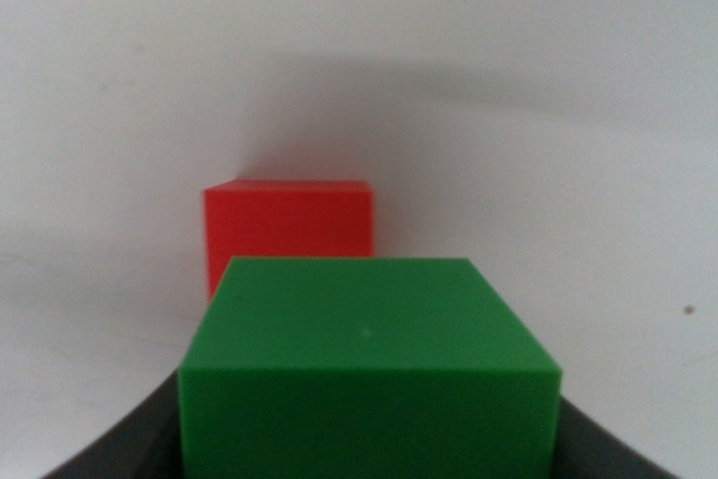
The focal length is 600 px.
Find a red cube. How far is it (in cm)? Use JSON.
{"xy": [289, 226], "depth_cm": 17.9}
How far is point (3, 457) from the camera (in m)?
0.239
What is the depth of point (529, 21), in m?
0.208
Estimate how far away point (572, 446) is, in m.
0.084
